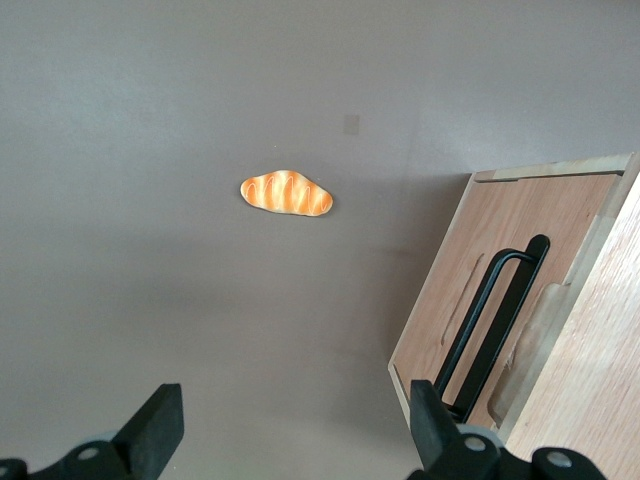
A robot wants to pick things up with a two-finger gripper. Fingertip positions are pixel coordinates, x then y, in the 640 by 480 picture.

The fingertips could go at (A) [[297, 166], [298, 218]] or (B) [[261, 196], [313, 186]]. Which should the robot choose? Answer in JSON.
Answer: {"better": "A", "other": "too_narrow"}

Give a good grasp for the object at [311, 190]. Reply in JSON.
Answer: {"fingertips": [[285, 218], [290, 164]]}

